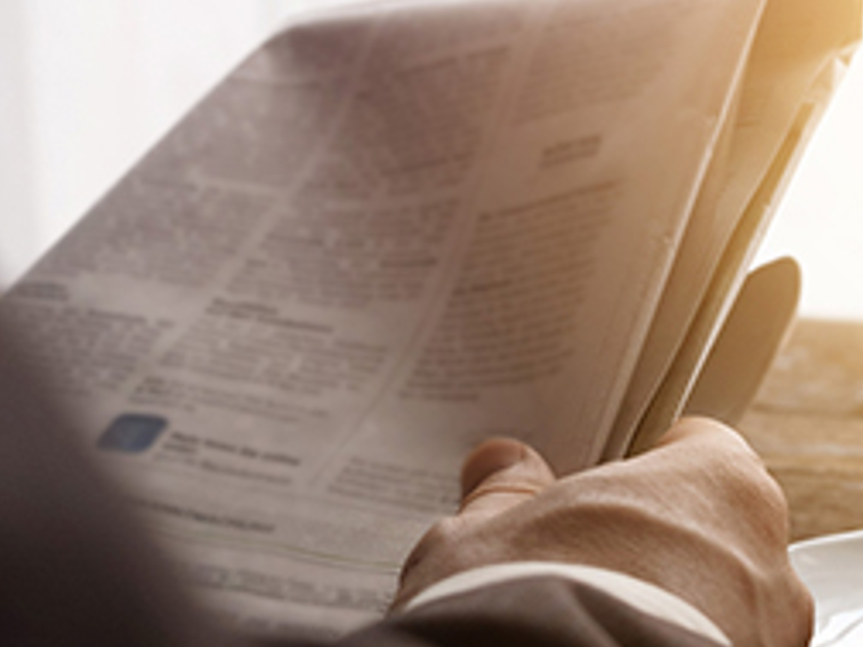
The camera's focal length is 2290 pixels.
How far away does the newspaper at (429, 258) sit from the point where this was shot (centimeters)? 76
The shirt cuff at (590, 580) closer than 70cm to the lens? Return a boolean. True
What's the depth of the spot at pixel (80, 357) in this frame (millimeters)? 769
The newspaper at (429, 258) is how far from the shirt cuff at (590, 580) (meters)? 0.28
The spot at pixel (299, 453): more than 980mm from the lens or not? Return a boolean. False
